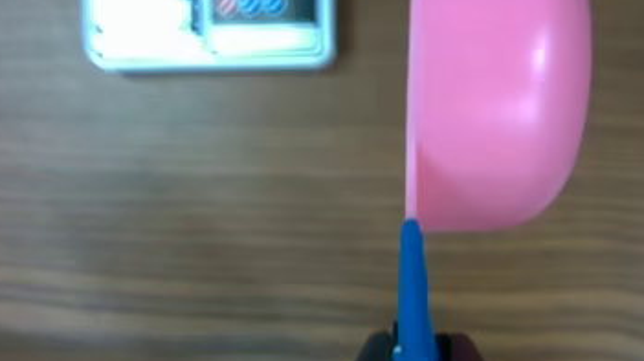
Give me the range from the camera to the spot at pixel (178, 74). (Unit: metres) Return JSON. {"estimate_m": 0.393}
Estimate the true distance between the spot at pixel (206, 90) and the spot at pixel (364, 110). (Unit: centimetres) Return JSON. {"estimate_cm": 10.1}
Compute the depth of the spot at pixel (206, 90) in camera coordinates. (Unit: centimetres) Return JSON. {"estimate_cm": 38.9}
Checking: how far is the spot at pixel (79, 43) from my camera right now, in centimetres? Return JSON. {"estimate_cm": 40.9}
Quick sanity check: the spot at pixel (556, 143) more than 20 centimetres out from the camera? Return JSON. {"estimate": false}
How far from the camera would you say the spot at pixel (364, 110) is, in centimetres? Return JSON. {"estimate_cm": 36.5}
